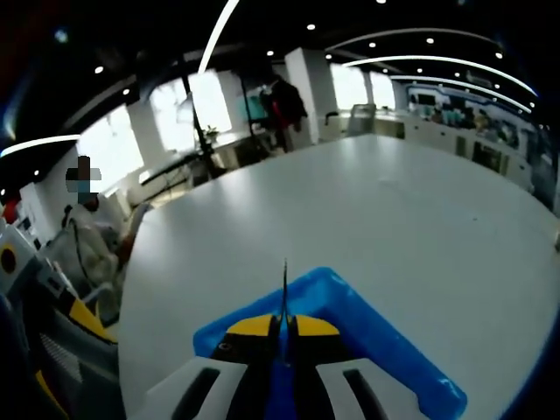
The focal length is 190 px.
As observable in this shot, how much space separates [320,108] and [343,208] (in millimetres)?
3677

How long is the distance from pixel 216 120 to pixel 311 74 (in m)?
2.131

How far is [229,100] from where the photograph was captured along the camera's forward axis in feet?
10.302

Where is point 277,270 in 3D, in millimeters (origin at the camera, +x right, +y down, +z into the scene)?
(-6, 59, 231)

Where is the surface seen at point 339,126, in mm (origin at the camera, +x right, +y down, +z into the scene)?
(997, -1695, 2790)

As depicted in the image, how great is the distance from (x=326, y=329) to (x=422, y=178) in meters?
0.473

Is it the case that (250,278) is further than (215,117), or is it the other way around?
(215,117)

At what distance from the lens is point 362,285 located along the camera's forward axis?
18.6 centimetres

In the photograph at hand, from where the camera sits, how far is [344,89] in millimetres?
3382

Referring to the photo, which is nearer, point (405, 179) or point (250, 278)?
point (250, 278)

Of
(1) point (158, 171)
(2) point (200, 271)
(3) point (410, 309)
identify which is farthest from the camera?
(1) point (158, 171)

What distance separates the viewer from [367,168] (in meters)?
0.464

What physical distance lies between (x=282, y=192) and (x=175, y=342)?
0.358m

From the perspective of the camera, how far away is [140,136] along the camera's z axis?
2.601m

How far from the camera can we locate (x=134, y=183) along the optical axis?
9.549ft

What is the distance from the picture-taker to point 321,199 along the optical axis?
1.194ft

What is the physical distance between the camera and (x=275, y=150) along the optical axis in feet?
7.750
